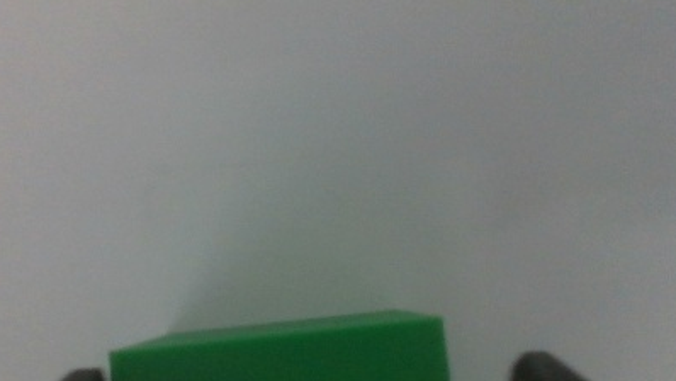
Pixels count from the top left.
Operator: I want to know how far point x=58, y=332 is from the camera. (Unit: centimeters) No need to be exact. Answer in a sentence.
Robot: Along the camera's viewing axis, point x=58, y=332 is 17 cm out.
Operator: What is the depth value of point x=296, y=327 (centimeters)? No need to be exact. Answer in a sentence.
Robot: From where the picture was taken, point x=296, y=327 is about 15 cm away.
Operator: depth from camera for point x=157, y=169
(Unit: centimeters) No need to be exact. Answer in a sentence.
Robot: Point x=157, y=169 has a depth from the camera of 18 cm.
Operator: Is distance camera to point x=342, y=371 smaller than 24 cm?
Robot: yes
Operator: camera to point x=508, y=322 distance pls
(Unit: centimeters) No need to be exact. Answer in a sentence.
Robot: In camera coordinates, point x=508, y=322 has a depth of 18 cm.
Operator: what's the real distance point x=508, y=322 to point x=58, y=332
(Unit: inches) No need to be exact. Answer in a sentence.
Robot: Going straight from point x=508, y=322 to point x=58, y=332 covers 4 in.
